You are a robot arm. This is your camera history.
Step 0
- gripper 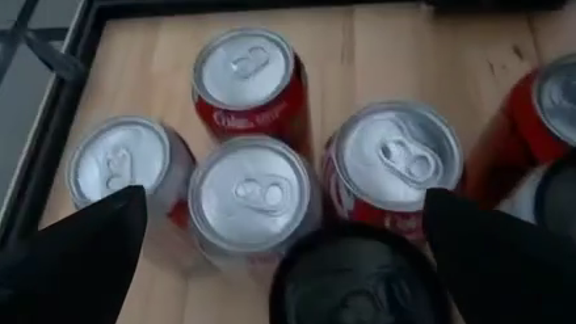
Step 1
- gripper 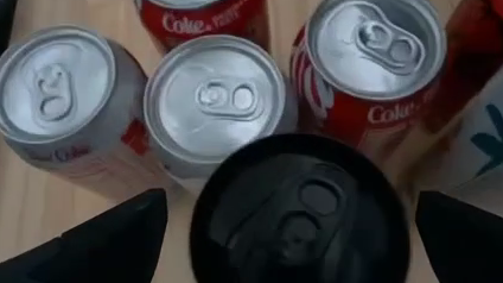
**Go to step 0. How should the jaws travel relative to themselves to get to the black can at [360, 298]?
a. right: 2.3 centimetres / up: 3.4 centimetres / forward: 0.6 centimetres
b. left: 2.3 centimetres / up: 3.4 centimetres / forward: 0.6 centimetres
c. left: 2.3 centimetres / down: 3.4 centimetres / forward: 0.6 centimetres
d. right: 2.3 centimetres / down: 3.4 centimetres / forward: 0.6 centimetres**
d.

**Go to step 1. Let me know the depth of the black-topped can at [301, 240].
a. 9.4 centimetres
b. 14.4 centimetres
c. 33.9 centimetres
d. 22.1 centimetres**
a.

